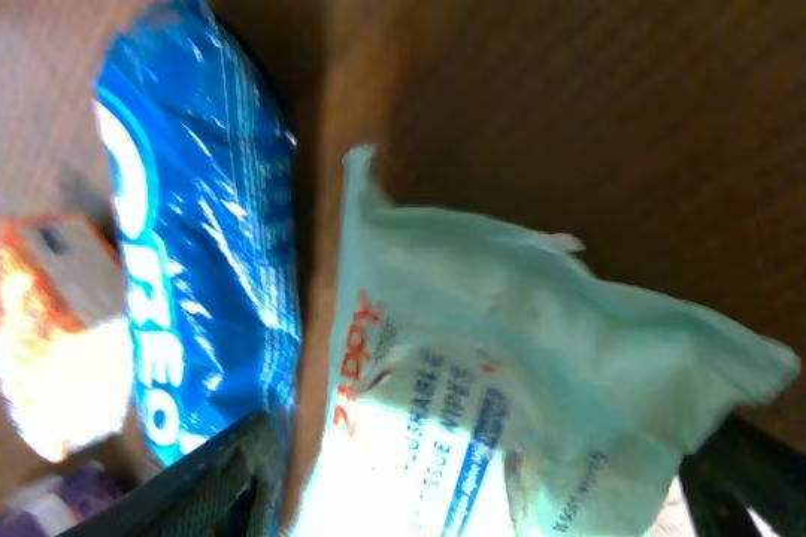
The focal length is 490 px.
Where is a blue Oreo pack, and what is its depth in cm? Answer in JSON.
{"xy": [193, 133], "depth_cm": 9.6}
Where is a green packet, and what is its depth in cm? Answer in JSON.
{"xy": [535, 381], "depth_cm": 7.7}
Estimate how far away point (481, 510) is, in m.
0.077
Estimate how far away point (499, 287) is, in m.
0.079
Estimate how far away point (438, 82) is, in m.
0.099
